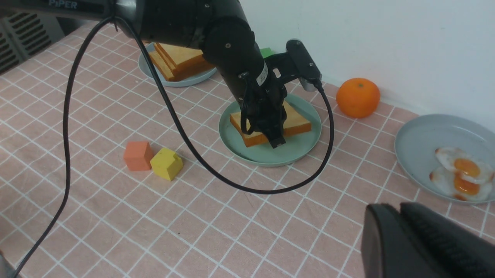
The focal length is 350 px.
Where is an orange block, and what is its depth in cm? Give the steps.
Pixel: (138, 153)
Endpoints: (123, 156), (153, 156)
Apparent size = 153 - 123 = 30 px
True size ≈ 4.9 cm
Depth = focal length × true size / apparent size = 350 × 4.9 / 30 = 57.2 cm
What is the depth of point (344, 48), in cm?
68.0
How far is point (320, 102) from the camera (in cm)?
70.0
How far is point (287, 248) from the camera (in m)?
0.50
